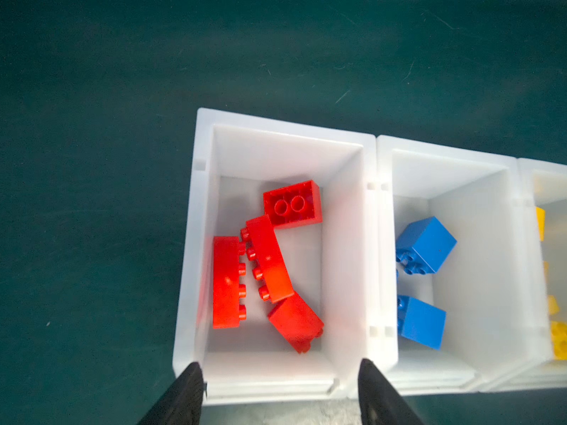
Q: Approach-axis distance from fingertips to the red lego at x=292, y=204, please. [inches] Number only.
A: 5.0
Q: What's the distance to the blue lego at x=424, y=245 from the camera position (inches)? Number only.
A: 8.2
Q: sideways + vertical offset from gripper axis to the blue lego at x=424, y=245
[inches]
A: right 4.9 and down 0.9
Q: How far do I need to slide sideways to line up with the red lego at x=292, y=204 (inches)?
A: right 0.4
